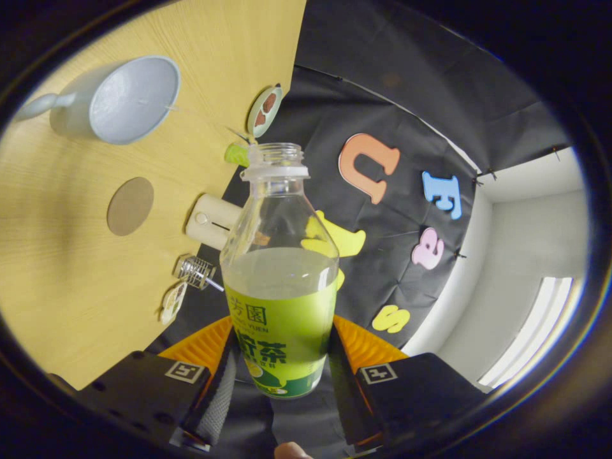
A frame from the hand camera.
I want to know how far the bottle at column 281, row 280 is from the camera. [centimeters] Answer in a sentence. The range from the camera to the bottle at column 281, row 280 is 9.0 cm.
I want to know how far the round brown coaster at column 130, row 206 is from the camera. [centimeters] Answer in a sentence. The range from the camera to the round brown coaster at column 130, row 206 is 27.3 cm.
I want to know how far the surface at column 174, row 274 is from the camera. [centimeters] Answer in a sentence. The range from the camera to the surface at column 174, row 274 is 63.3 cm.
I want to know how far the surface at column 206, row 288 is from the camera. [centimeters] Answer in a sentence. The range from the camera to the surface at column 206, row 288 is 78.3 cm.
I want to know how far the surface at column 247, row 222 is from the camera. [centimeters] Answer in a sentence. The range from the camera to the surface at column 247, row 222 is 10.0 cm.
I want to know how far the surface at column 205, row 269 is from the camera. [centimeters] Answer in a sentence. The range from the camera to the surface at column 205, row 269 is 69.2 cm.
